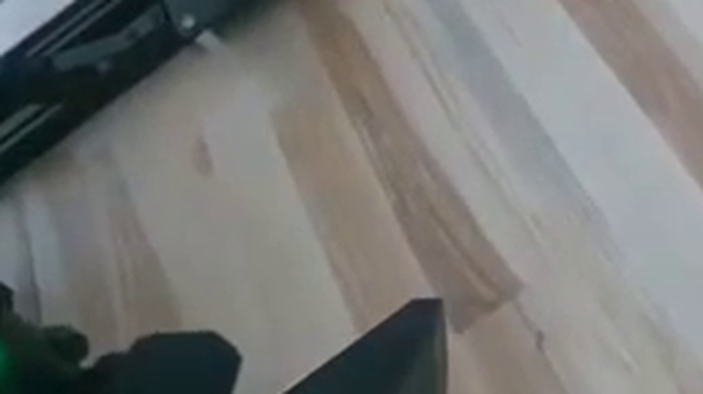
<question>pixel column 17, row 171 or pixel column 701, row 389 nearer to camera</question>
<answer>pixel column 701, row 389</answer>
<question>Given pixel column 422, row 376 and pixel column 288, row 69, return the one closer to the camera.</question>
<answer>pixel column 422, row 376</answer>
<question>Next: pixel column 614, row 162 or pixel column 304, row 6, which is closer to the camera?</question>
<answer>pixel column 614, row 162</answer>
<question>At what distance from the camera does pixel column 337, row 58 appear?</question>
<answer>531 millimetres</answer>
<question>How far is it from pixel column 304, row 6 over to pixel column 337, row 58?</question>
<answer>55 millimetres</answer>
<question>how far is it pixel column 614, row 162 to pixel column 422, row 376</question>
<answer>340 millimetres</answer>
